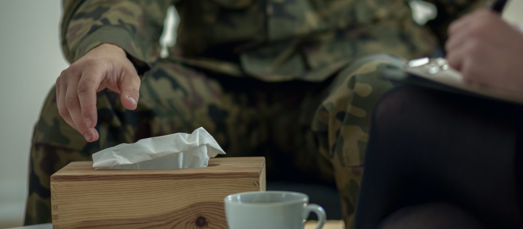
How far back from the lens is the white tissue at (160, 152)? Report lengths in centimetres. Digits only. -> 116.7
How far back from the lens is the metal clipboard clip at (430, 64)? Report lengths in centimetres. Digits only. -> 102.3
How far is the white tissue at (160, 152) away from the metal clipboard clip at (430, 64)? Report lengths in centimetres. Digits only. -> 40.2
